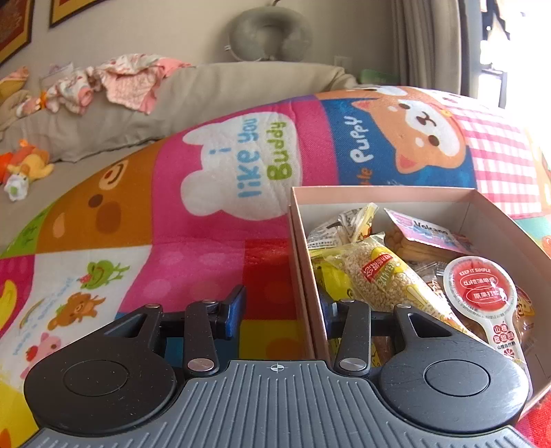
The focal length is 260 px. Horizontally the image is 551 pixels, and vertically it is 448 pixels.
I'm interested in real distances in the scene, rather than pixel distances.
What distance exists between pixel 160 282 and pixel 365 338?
0.177 meters

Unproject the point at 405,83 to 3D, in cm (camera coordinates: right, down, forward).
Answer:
(44.5, -51.0, 72.4)

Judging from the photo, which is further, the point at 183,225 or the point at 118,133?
the point at 118,133

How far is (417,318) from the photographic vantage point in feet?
0.258

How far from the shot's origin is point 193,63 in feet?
2.874

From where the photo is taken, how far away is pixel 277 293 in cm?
19.5

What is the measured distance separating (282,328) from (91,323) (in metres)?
0.154

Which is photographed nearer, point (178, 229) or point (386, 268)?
point (386, 268)

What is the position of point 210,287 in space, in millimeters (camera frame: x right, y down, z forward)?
(-54, 47, 195)

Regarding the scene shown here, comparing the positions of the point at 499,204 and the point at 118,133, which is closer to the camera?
the point at 499,204

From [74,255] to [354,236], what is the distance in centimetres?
29.8

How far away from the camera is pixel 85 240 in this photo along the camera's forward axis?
0.775 feet

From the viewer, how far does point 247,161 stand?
259 millimetres

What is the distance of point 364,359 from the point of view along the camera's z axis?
0.199ft

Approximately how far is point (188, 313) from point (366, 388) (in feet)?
0.213

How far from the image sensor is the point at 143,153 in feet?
0.922

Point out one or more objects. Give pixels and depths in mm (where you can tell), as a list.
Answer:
- yellow rice-puff stick (382, 276): 126 mm
- pink Volcano pack (427, 231): 186 mm
- colourful play mat (214, 248): 238 mm
- red round-headed sachet (482, 289): 126 mm
- beige sofa (172, 103): 785 mm
- pink cardboard box (303, 248)

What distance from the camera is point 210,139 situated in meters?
0.273
